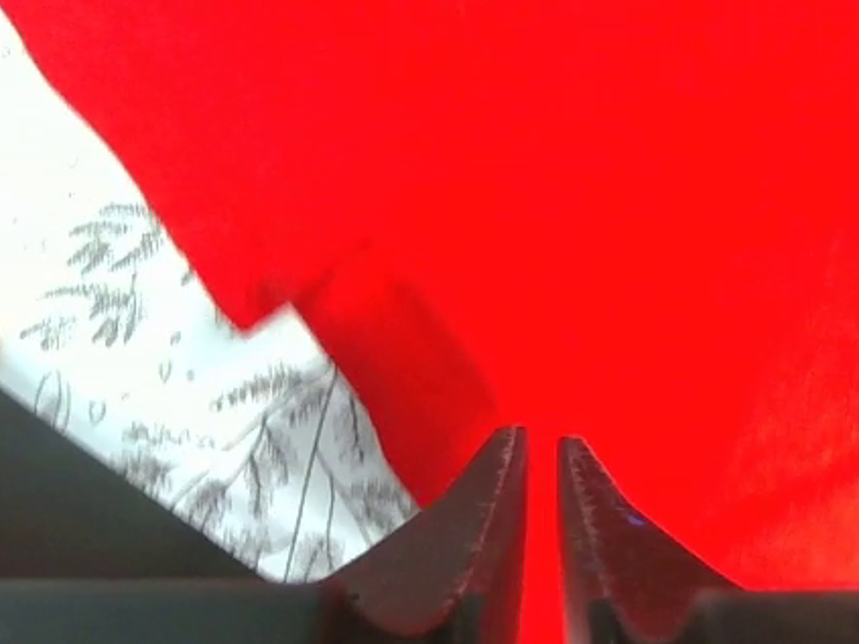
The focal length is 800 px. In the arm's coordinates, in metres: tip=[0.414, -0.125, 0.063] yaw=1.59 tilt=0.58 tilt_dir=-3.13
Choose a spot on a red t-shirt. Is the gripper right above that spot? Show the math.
Red t-shirt: pixel (768, 165)
Spot straight below the gripper: (540, 374)
Offset right in the picture ≈ 0.051 m
Offset up in the picture ≈ 0.050 m
Picture right, in the arm's axes = (cos(yaw), sin(yaw)) = (cos(1.59), sin(1.59)) = (-0.019, 1.000)
Picture up, in the arm's axes = (-sin(yaw), cos(yaw)) = (-1.000, -0.019)
Move = offset right × picture right + offset up × picture up = 0.051 × (-0.019, 1.000) + 0.050 × (-1.000, -0.019) = (-0.051, 0.050) m
Goal = tip + move = (0.414, -0.125) + (-0.051, 0.050) = (0.363, -0.075) m
Length of the move = √((-0.051)² + 0.050²) = 0.071 m
Lined up (within 0.02 m)? 0.071 ≥ 0.02, so no
